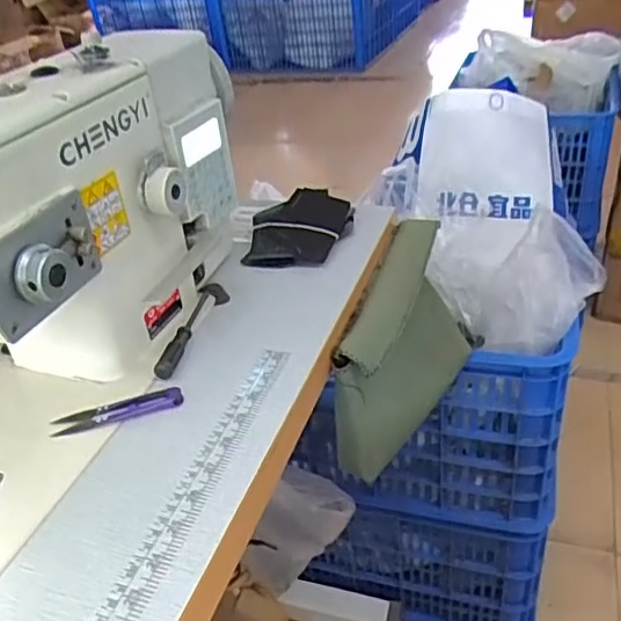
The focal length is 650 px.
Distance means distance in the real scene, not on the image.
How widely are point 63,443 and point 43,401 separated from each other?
0.202ft

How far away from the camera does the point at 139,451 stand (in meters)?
0.472

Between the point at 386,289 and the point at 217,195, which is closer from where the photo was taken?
the point at 217,195

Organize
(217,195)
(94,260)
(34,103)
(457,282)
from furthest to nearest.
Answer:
(457,282), (217,195), (94,260), (34,103)

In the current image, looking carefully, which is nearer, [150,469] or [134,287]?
[150,469]

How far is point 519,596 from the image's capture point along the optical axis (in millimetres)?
1009

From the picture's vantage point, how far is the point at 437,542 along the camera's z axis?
0.999 meters

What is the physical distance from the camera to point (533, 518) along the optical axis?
2.952 ft

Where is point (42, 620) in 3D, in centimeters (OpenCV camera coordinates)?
(-15.5, 17.9, 37.0)

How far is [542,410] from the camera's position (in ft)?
2.592

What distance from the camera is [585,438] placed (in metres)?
1.578

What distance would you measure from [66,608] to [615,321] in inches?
67.04

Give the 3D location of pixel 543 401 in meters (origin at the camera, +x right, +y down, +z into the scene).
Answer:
(0.281, 0.109, 0.782)

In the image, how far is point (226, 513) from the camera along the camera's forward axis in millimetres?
422

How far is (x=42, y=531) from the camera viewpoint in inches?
16.75

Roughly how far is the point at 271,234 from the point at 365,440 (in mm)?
238

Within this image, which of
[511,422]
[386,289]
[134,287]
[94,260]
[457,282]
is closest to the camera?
[94,260]

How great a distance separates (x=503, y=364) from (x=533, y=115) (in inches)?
15.73

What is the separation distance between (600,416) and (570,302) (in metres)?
0.920

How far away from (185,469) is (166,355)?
0.393 feet

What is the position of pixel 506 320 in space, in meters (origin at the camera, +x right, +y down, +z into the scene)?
(0.241, 0.012, 0.801)

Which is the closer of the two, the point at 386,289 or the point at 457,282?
the point at 386,289

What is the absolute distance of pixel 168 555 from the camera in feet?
1.303
